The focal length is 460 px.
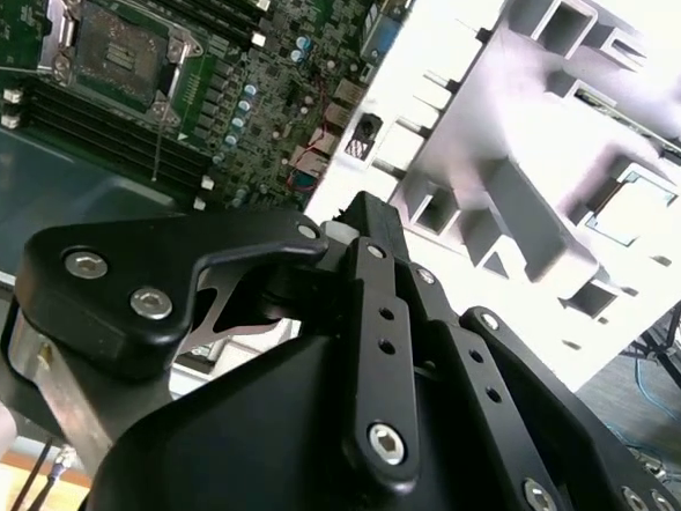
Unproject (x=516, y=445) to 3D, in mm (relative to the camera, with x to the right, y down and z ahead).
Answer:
(28, 31, 74)

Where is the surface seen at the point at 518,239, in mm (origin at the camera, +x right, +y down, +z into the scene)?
(116, -10, 300)

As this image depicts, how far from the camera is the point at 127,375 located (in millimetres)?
70

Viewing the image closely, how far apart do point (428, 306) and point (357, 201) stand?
58mm

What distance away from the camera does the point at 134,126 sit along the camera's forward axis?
0.343 m

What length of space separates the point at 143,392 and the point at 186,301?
0.015 meters

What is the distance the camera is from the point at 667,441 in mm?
1828

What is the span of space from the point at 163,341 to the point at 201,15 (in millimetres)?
298

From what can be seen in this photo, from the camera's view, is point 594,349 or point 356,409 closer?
point 356,409

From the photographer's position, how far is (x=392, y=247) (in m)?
0.134

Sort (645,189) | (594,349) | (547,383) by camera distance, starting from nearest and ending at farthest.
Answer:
(547,383), (645,189), (594,349)

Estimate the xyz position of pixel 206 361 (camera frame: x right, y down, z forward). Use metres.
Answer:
(-0.078, 0.061, 0.266)

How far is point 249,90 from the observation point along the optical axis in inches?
12.56

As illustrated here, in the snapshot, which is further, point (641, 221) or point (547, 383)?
point (641, 221)

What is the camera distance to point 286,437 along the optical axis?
65 mm

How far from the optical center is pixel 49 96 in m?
0.331

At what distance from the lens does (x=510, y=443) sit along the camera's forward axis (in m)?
0.073

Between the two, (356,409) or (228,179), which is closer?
(356,409)

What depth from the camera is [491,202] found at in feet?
1.267

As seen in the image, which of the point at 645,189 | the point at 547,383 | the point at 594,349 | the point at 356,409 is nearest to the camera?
the point at 356,409

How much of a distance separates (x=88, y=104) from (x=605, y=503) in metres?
0.379

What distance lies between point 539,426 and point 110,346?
0.275 ft

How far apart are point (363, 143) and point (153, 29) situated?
20.7 centimetres
